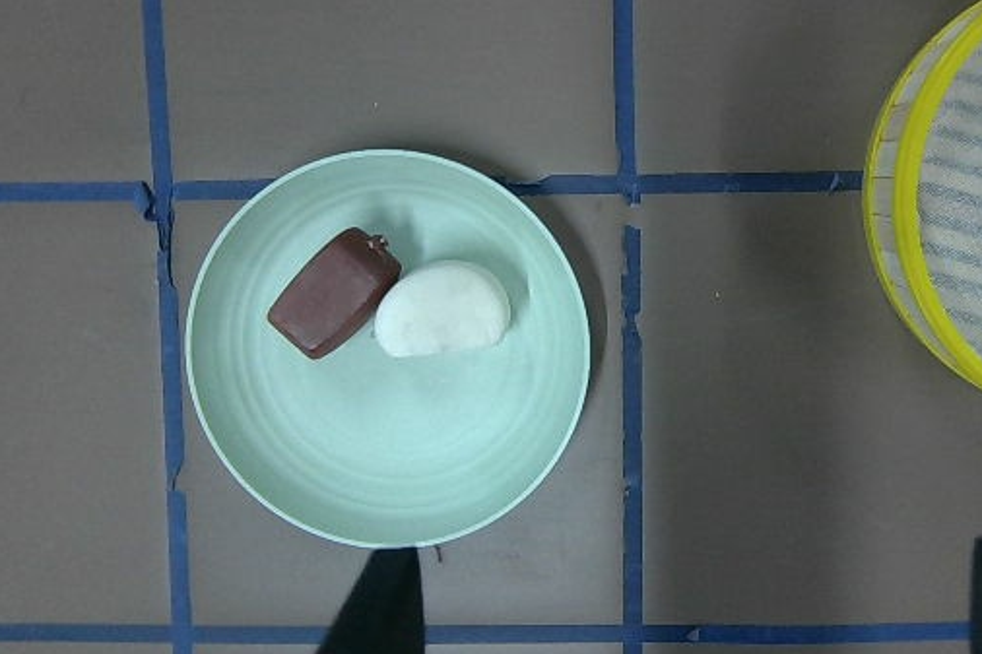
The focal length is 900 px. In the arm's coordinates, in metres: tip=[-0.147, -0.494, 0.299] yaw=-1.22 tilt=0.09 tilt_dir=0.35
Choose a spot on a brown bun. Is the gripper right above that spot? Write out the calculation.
Brown bun: pixel (334, 295)
Where the gripper would land: (649, 338)
Offset right in the image ≈ -0.151 m
Offset up in the image ≈ 0.030 m
Image right, in the arm's axes = (cos(yaw), sin(yaw)) = (cos(-1.22), sin(-1.22)) = (0.344, -0.939)
Image up, in the arm's axes = (-sin(yaw), cos(yaw)) = (0.939, 0.344)
Move = offset right · image right + offset up · image up = -0.151 · (0.344, -0.939) + 0.030 · (0.939, 0.344) = (-0.024, 0.152) m
Target = tip + move = (-0.147, -0.494) + (-0.024, 0.152) = (-0.171, -0.342) m
Distance to move = √((-0.024)² + 0.152²) = 0.154 m
Lined up (within 0.02 m)? 0.154 ≥ 0.02, so no
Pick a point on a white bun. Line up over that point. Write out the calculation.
White bun: pixel (443, 309)
Where the gripper would land: (649, 338)
Offset right in the image ≈ -0.100 m
Offset up in the image ≈ 0.022 m
Image right, in the arm's axes = (cos(yaw), sin(yaw)) = (cos(-1.22), sin(-1.22)) = (0.344, -0.939)
Image up, in the arm's axes = (-sin(yaw), cos(yaw)) = (0.939, 0.344)
Move = offset right · image right + offset up · image up = -0.100 · (0.344, -0.939) + 0.022 · (0.939, 0.344) = (-0.014, 0.101) m
Target = tip + move = (-0.147, -0.494) + (-0.014, 0.101) = (-0.161, -0.393) m
Distance to move = √((-0.014)² + 0.101²) = 0.102 m
Lined up before the move (within 0.02 m)? 0.102 ≥ 0.02, so no
